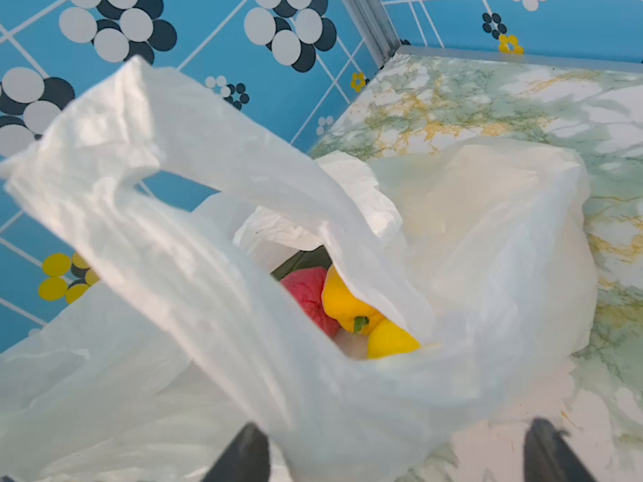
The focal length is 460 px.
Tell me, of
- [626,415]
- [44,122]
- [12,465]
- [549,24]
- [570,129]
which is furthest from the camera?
[44,122]

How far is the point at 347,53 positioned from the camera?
719 millimetres

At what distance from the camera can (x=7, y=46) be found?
512mm

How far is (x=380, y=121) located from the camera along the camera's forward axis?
1.946 feet

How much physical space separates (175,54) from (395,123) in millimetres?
291

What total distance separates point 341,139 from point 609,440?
0.452 meters

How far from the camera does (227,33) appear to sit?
61.6cm

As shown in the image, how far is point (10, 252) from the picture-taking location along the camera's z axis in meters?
0.587

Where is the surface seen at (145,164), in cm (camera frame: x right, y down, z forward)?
(-4.1, -1.8, 11.5)

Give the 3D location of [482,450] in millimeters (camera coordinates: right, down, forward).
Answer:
(112, 132, 315)

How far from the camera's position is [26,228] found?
586 mm

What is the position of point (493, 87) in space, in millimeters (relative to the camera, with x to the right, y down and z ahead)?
(206, -171, 502)

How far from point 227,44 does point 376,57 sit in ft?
0.843

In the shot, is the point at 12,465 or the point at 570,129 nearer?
the point at 12,465

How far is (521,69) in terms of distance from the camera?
49.4 cm

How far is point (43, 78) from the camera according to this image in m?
0.539

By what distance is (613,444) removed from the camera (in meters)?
0.271

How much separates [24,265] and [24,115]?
0.164 meters

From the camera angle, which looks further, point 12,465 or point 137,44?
point 137,44

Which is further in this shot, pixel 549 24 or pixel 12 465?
pixel 549 24

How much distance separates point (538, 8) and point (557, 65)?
0.070 m

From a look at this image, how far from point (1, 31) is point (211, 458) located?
1.579 ft

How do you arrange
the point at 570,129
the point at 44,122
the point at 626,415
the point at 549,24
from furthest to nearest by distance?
1. the point at 44,122
2. the point at 549,24
3. the point at 570,129
4. the point at 626,415
